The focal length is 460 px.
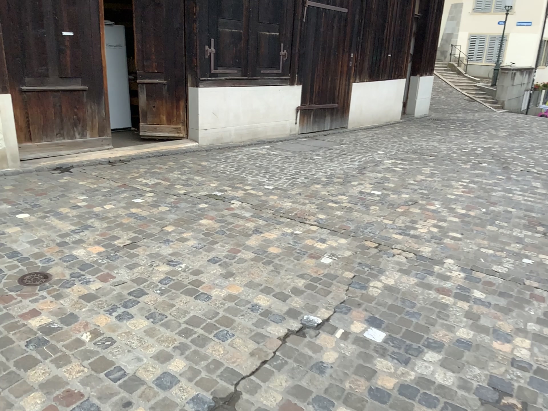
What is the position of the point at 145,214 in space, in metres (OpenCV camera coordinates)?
(-1.04, 0.07, 3.87)

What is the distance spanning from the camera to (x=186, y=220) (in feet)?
12.4

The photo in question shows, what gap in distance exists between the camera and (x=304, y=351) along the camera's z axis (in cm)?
223

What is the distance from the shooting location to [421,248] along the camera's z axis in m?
3.48

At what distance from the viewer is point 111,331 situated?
2.29 metres

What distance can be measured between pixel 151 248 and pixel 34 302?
89 centimetres

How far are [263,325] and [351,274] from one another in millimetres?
845

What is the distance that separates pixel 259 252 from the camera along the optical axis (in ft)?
10.7

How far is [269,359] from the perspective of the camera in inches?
84.9

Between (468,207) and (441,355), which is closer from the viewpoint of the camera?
(441,355)

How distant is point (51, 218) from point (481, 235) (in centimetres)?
348

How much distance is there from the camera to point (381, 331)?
2.40 meters

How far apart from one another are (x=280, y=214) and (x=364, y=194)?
1.15m

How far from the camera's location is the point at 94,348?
7.07ft

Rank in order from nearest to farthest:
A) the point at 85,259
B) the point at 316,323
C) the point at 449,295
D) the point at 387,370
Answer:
the point at 387,370 → the point at 316,323 → the point at 449,295 → the point at 85,259

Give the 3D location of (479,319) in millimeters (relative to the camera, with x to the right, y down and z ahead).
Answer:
(1168, 629, 2555)

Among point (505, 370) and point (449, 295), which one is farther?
point (449, 295)

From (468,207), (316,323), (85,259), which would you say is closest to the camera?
(316,323)

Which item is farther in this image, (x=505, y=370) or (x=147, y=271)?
(x=147, y=271)

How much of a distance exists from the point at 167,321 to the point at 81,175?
2.99m

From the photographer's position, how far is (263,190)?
4742mm

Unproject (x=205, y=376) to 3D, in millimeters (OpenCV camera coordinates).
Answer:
(-282, 754, 2025)

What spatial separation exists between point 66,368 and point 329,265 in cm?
173
